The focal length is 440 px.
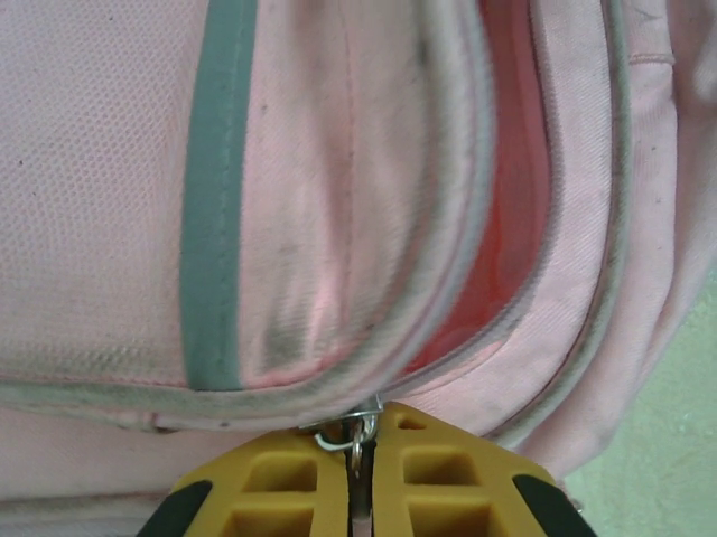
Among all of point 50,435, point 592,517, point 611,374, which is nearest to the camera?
point 50,435

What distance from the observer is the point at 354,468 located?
71mm

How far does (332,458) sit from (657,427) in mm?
168

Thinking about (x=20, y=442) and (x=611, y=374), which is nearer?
(x=20, y=442)

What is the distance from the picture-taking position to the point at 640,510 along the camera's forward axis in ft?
0.549

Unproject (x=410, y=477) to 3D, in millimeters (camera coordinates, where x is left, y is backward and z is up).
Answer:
(-9, -71, -35)

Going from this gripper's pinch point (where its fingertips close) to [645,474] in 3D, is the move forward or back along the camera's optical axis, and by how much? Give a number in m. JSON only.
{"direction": "forward", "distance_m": 0.077}

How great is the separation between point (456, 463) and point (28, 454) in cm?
8.8

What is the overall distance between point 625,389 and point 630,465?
85 millimetres

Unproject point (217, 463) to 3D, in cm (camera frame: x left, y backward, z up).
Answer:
(2.1, -6.7, -3.1)

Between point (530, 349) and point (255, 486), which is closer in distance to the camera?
point (255, 486)

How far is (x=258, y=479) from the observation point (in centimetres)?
6.8

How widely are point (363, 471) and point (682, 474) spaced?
16.9 centimetres

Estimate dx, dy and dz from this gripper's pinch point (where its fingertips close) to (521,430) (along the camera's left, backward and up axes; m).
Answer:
(-0.039, -0.009, -0.005)

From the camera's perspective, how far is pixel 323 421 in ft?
0.239

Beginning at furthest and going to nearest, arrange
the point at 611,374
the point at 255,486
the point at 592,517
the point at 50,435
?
the point at 592,517
the point at 611,374
the point at 50,435
the point at 255,486

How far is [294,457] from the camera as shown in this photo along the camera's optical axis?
0.071m

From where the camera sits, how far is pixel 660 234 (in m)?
0.116

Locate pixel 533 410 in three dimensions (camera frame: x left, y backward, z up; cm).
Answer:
(-4.3, -10.4, -3.5)

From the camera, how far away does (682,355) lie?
7.14 inches

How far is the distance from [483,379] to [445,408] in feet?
0.036

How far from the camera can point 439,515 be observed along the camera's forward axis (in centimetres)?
5.8

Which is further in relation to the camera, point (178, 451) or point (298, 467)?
point (178, 451)

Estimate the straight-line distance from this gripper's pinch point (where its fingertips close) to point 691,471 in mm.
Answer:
161

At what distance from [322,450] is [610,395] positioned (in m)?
0.082

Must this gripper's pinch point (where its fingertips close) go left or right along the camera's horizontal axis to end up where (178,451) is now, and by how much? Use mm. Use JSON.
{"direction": "left", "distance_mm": 38}

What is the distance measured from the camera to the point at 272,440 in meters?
0.075
